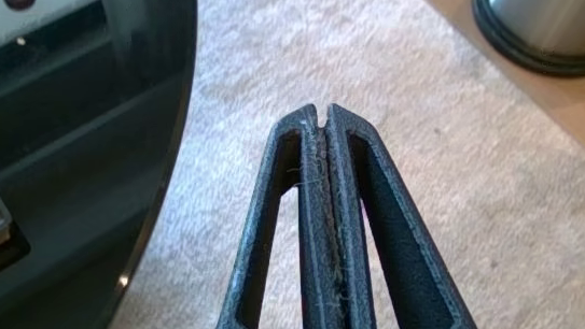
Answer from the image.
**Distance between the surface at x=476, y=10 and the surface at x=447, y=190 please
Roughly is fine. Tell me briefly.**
Close to 31 cm.

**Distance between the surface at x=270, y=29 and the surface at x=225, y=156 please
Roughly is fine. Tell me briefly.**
Close to 22 cm.

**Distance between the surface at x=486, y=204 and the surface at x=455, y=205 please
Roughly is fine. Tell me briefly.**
Close to 4 cm.

